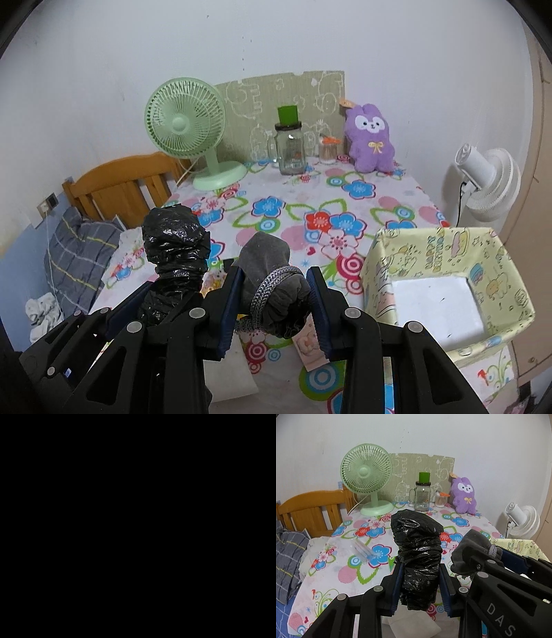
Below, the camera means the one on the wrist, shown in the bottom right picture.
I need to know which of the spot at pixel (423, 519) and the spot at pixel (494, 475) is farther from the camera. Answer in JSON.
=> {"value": "spot at pixel (494, 475)"}
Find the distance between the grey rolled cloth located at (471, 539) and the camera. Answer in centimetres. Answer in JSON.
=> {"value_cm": 12.9}
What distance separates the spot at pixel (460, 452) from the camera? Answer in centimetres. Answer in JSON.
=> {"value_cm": 57.6}
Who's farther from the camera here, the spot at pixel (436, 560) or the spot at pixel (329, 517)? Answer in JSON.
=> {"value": "spot at pixel (329, 517)"}
